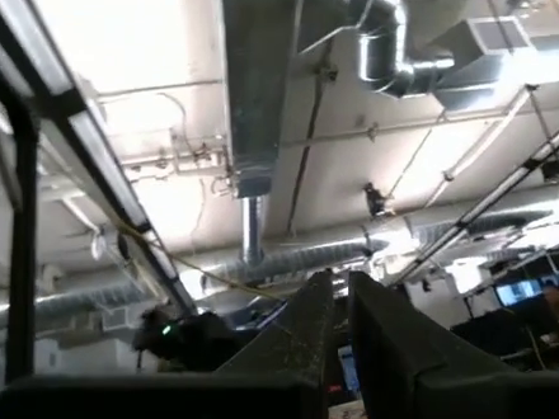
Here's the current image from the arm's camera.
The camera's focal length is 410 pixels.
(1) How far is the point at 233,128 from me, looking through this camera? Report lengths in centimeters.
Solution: Around 257.2 cm.
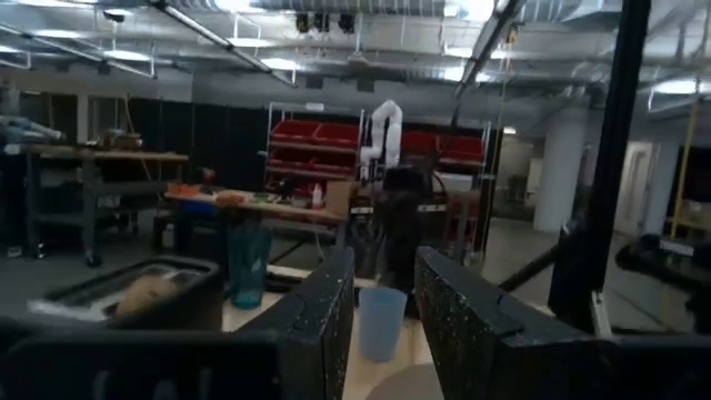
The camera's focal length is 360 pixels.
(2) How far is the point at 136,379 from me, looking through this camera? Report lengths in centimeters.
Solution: Around 3.5 cm.
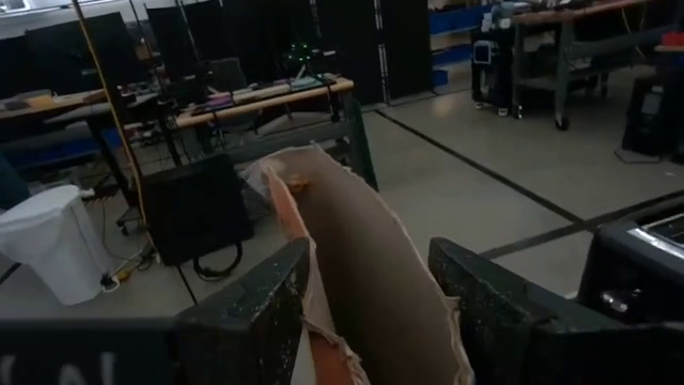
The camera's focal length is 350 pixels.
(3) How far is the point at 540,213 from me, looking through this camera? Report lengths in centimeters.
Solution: Around 207.0 cm.
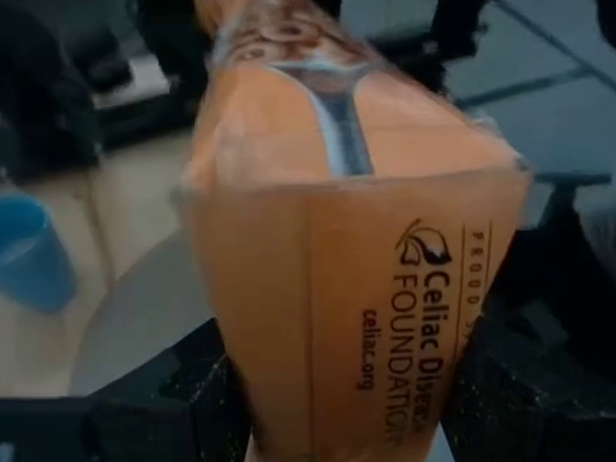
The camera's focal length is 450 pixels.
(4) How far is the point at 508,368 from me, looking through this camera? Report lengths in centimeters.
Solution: Around 6.8 cm.
